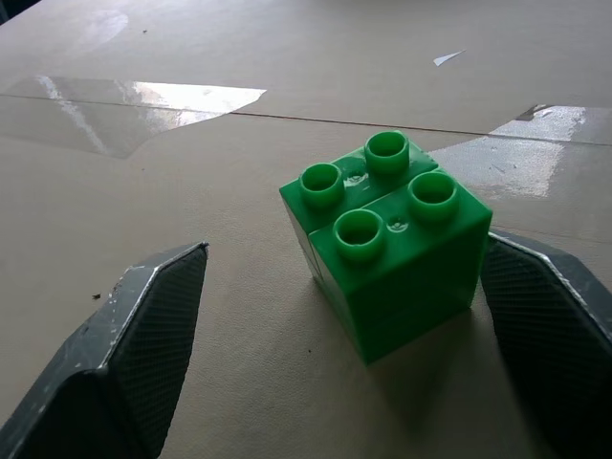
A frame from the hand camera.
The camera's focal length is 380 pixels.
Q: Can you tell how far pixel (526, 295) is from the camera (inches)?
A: It's roughly 3.0 in from the lens.
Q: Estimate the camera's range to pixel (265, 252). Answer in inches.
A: Roughly 5.1 in from the viewpoint.
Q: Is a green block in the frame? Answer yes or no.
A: yes
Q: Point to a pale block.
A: I can't tell, because I don't see any pale block.
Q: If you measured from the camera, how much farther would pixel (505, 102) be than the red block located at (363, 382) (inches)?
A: I can't tell, because I don't see any red block.
